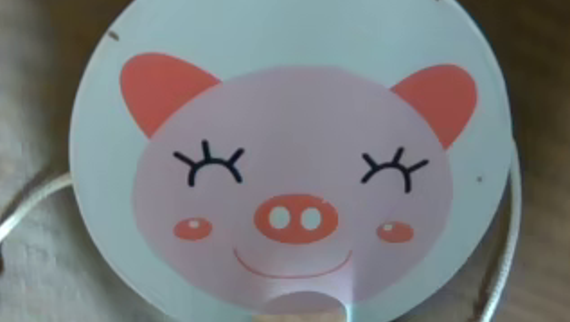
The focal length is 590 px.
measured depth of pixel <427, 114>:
63mm
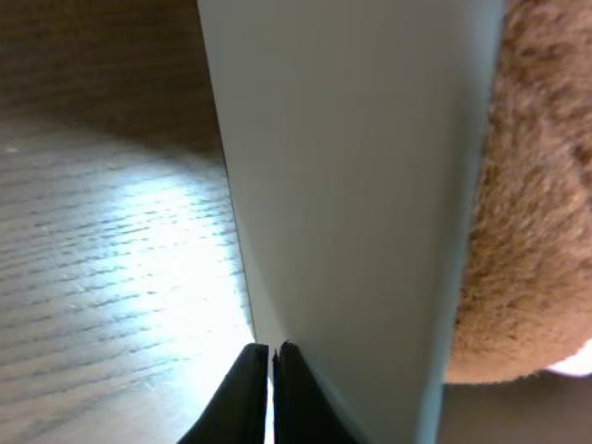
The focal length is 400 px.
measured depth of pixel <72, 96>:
104mm
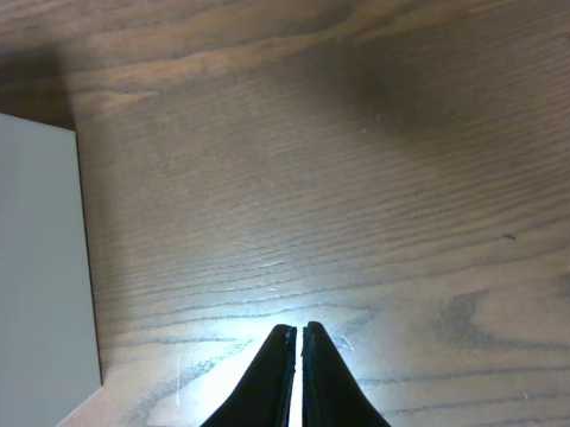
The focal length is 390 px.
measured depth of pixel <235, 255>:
269mm
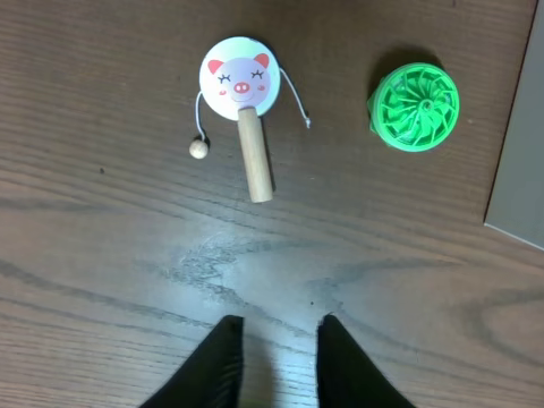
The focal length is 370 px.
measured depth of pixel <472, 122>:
244mm
